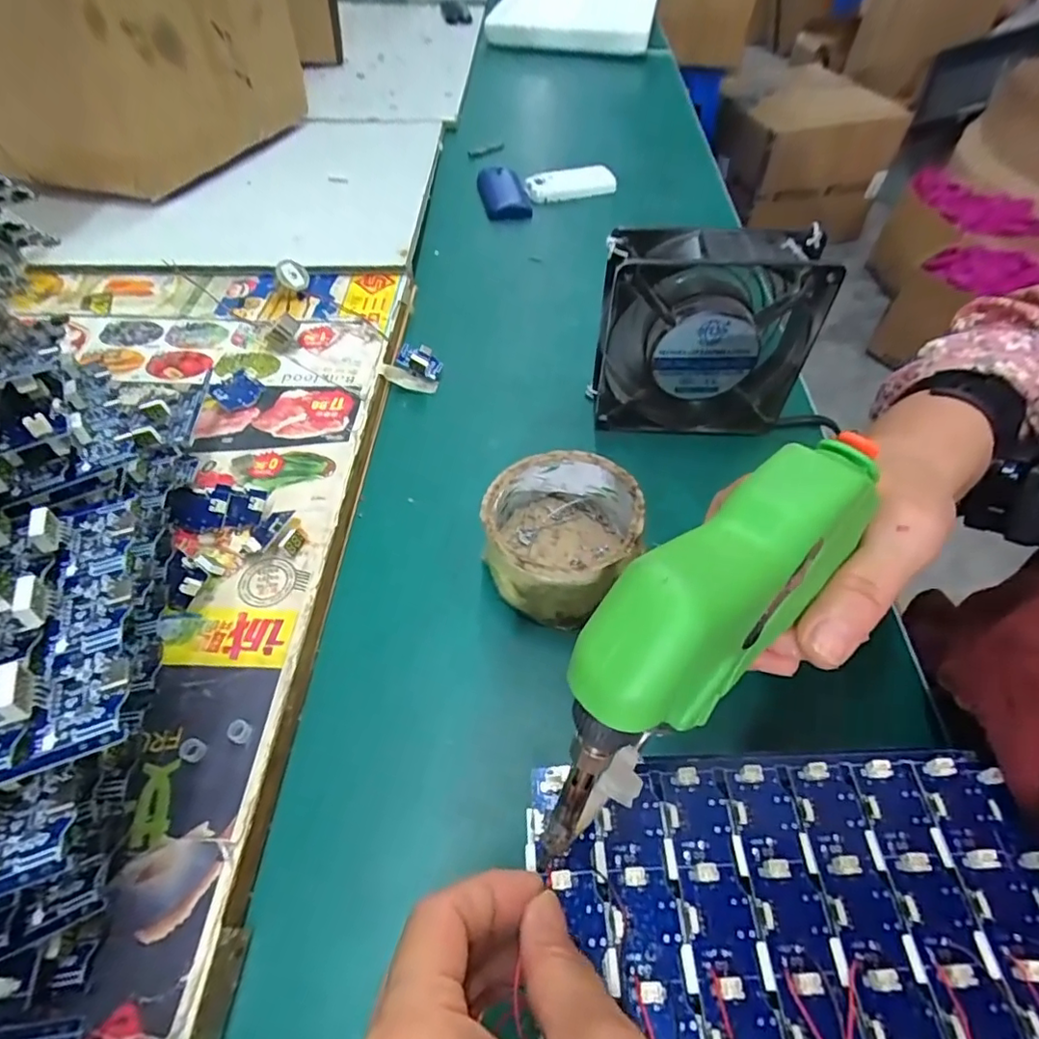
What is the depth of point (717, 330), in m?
0.33
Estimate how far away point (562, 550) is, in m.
0.28
